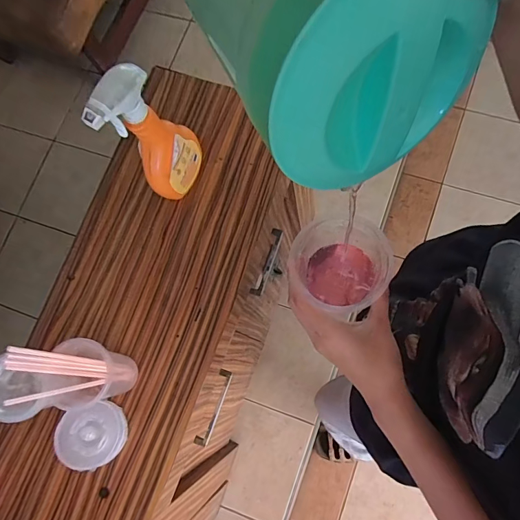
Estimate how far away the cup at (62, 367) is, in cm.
53.9
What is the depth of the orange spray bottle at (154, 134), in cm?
55.9
